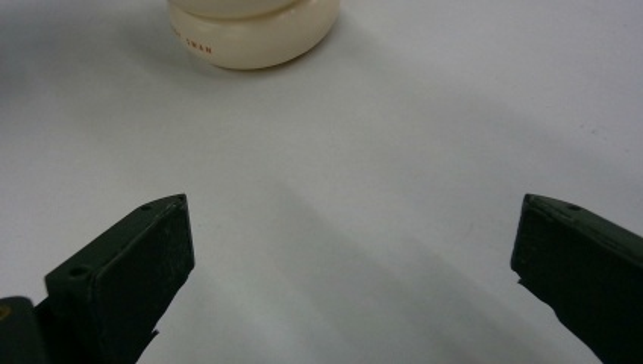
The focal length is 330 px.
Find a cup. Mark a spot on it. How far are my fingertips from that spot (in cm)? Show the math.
Where the fingertips would meet: at (347, 201), depth ≈ 11.2 cm
Cup: at (252, 37), depth ≈ 16.8 cm
Forward = object depth − fingertip depth = 16.8 − 11.2 = 5.6 cm
Right of the fingertips ≈ -4.4 cm
Down from the fingertips ≈ -8.0 cm
Distance = √(forward² + right² + down²) = √(5.6² + (-4.4)² + (-8.0)²) = 10.7 cm
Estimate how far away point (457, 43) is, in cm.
19.1
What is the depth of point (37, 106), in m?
0.192
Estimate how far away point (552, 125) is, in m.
0.157
